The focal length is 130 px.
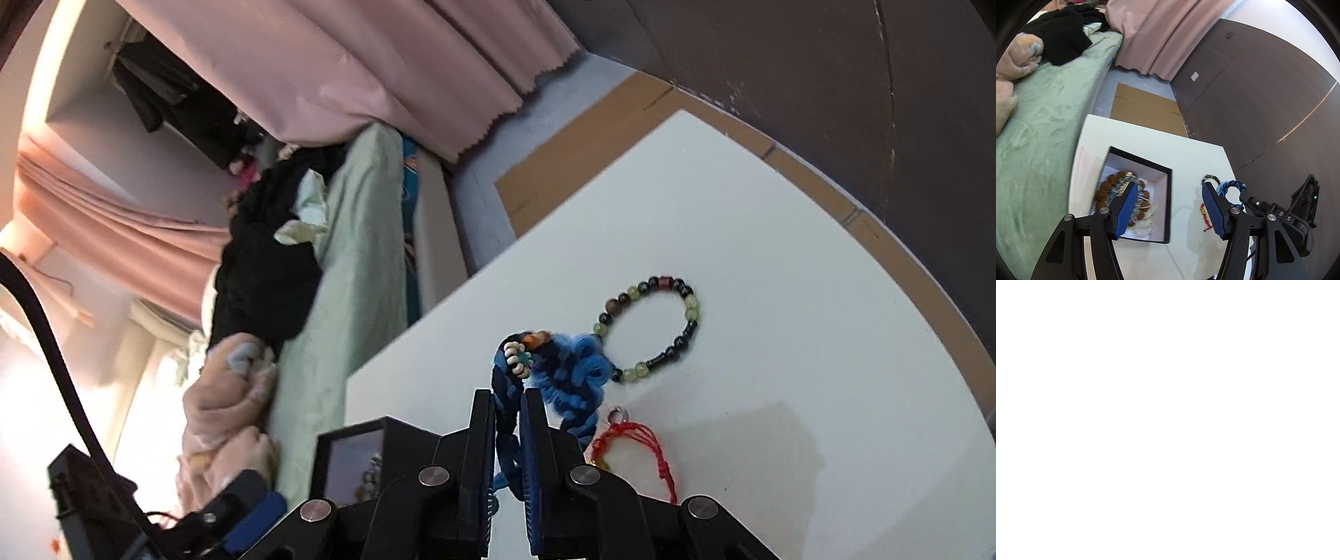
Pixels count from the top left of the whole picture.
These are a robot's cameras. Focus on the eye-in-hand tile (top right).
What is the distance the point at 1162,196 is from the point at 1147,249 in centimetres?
9.4

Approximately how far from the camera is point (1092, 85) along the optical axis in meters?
0.31

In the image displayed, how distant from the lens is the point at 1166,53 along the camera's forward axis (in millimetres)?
1178

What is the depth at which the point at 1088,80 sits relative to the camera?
304 millimetres

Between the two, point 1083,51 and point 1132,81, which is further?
point 1132,81

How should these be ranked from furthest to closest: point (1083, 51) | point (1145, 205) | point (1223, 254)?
point (1083, 51) → point (1223, 254) → point (1145, 205)

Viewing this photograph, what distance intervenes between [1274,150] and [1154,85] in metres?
1.34

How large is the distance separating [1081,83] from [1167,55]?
128.7cm

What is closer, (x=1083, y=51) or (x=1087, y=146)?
(x=1087, y=146)

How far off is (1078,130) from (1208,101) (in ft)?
3.28

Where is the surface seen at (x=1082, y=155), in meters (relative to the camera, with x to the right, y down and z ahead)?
(-0.149, 0.009, 0.191)

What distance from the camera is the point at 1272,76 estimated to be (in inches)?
21.03

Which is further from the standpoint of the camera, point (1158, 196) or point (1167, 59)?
point (1167, 59)

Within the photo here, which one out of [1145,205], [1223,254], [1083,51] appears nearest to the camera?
[1145,205]

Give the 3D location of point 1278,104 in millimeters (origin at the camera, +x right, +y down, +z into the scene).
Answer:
(608, -251, 521)

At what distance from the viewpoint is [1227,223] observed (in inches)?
2.59

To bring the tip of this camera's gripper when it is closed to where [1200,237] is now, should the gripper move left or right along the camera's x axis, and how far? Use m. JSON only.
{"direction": "right", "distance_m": 0.063}

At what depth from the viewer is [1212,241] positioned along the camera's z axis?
226 mm

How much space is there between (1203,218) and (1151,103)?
3.651ft

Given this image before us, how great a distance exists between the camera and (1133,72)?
1339 mm

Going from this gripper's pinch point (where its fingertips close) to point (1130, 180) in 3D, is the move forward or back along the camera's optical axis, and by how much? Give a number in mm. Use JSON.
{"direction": "forward", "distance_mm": 59}

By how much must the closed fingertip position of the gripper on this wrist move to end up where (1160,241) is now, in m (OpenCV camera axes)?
(-0.010, 0.076, 0.002)

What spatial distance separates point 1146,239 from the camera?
0.17m

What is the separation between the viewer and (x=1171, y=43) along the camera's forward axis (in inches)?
42.59

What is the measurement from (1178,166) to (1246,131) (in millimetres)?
617

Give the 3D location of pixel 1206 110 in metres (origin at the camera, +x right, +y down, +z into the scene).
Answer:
(0.303, -0.315, 1.017)

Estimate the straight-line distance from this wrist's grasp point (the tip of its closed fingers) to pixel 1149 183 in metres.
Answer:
0.11
